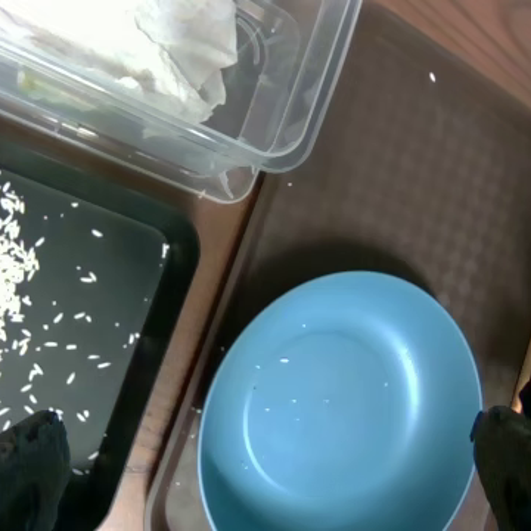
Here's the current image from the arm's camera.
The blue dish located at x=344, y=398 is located 0.26m from the end effector's fingertips.
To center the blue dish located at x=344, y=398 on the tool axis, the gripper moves 0.05m right and 0.16m down.
